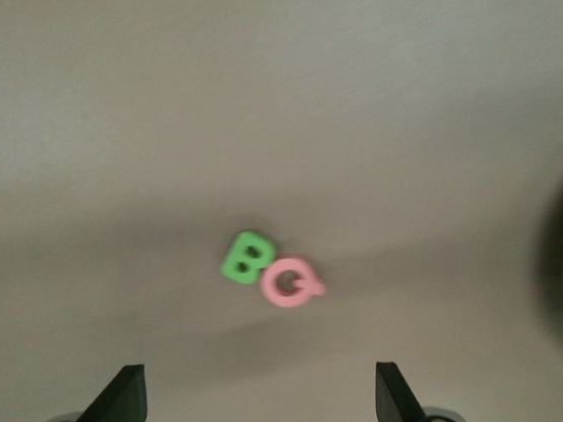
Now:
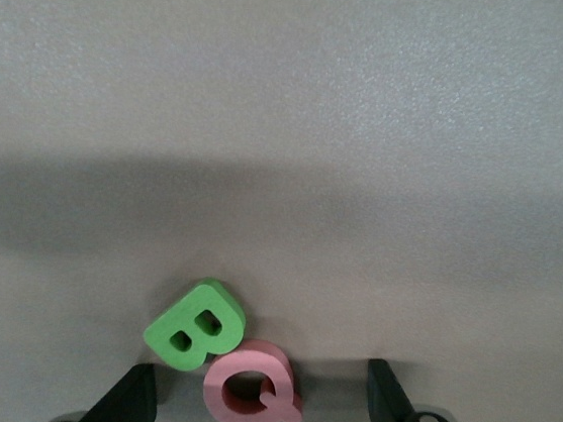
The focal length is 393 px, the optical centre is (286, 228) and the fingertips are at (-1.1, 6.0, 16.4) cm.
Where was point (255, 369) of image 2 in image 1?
[287, 269]
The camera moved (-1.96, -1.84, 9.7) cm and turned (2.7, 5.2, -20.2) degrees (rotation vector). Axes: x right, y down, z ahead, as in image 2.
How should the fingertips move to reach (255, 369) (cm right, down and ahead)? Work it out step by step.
In image 1: (287, 269)
Lens distortion: small
Without the rotation = (287, 269) rotated by (-2.7, -5.2, 20.2) degrees = (234, 279)
Parallax in y = 279 − 369 = -90 px
Pixels from centre = 279 − 228 = 51 px
Depth = (focal length × move down − pixels from centre × move ahead) ÷ parallax = (393 × (-1.84) − 51 × 9.7) ÷ (-90) = (-723.12 − 494.7) ÷ (-90) = -1217.82 ÷ (-90) = 13.5 cm
Right of the camera = (x − centre x) × depth ÷ focal length = (255 − 286) × 13.5 ÷ 393 = -1.1 cm
Down from the camera = (y − centre y) × depth ÷ focal length = (369 − 228) × 13.5 ÷ 393 = 4.8 cm
Offset = (right, down, depth) − fingertips = (-1.1, 4.8, 13.5) − (-1.1, 6.0, 16.4) = (0.0, -1.2, -2.9) cm
Would the fingertips close on that exact spot? maybe
